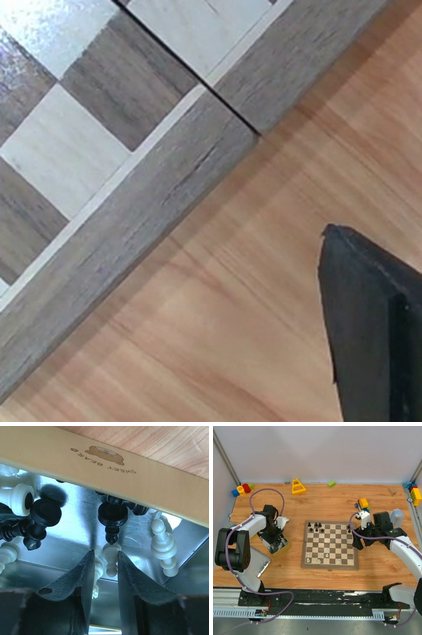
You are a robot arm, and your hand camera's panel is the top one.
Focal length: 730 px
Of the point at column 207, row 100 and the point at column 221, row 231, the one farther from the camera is the point at column 221, row 231.
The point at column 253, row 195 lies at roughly 24.1 cm from the camera.
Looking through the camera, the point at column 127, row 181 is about 21.7 cm away.
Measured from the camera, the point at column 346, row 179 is 23.7 cm away.
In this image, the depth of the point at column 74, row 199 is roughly 22.1 cm.
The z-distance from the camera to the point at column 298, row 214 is 24.1 cm.
